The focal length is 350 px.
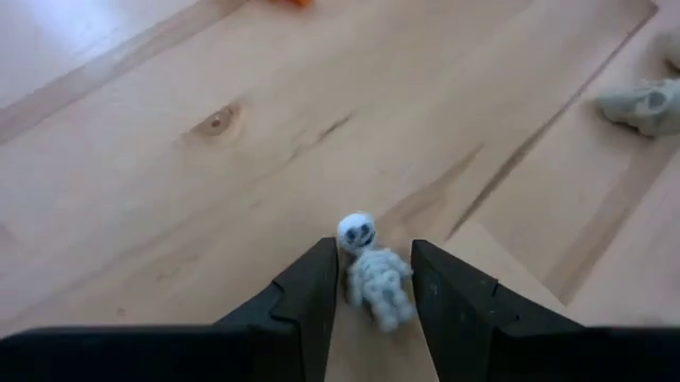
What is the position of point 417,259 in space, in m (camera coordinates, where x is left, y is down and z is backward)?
(-0.021, 0.019, -0.099)

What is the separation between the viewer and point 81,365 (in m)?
0.036

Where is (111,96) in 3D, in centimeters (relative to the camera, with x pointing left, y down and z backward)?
(8.0, -3.4, -11.7)

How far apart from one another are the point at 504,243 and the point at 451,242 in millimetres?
20

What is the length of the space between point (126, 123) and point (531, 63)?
16.0cm

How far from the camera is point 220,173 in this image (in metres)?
0.114

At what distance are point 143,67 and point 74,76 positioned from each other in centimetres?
2.2

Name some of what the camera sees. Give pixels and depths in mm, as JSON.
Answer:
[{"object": "small white skeleton", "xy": [374, 278], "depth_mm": 101}]

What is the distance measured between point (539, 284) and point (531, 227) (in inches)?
0.79

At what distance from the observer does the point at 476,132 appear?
0.432 ft

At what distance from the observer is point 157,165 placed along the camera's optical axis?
4.42 inches

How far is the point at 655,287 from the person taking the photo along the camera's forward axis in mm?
122

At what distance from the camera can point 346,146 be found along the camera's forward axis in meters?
0.123

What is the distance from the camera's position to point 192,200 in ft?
0.362

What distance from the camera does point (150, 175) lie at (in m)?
0.111

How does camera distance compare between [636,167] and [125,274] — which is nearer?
[125,274]

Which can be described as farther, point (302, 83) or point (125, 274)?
point (302, 83)
